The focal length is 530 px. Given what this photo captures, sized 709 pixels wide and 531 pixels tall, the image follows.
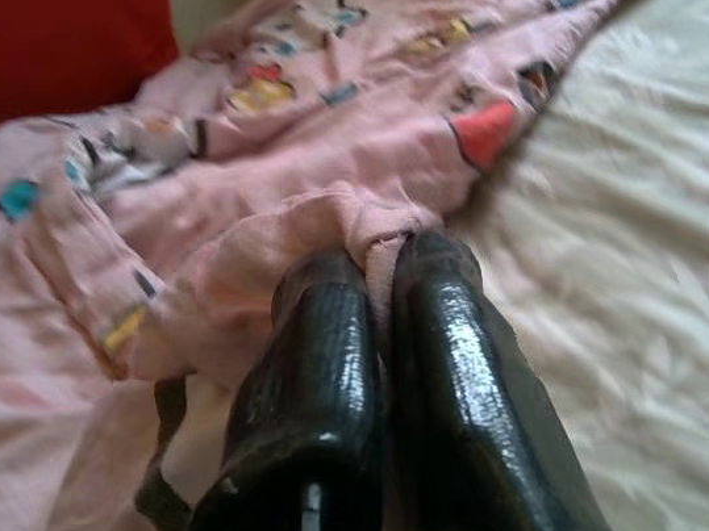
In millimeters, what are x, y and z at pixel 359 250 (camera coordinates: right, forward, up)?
(1, 88, 2)

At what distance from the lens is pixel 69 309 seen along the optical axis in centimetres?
27.2

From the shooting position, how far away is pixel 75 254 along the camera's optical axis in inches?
11.31

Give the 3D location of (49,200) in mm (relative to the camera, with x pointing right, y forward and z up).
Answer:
(-178, 307, 38)

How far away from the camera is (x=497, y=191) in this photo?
0.381 m

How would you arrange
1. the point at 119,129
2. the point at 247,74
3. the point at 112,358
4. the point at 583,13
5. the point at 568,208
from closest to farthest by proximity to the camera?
1. the point at 112,358
2. the point at 568,208
3. the point at 119,129
4. the point at 583,13
5. the point at 247,74

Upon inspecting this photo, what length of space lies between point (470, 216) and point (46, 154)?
33.9 cm

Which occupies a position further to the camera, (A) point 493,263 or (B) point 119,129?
(B) point 119,129

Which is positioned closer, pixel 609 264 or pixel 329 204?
pixel 329 204

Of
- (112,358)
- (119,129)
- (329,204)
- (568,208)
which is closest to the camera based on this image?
(329,204)

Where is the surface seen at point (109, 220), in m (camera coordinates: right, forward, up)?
(-0.147, 0.315, 0.027)

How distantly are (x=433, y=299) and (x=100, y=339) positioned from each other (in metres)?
0.231

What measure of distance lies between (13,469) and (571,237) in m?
0.316

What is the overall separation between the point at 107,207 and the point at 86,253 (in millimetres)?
51

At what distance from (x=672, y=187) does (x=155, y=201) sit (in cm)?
33.9

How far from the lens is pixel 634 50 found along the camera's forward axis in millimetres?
483

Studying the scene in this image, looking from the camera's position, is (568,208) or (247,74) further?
(247,74)

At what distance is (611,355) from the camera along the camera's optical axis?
0.886 ft

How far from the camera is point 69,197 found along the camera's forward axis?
1.002 feet

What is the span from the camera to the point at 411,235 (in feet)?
0.303

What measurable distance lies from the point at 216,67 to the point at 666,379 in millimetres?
652

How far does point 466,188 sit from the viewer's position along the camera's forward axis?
0.358 meters

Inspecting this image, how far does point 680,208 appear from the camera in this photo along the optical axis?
330mm
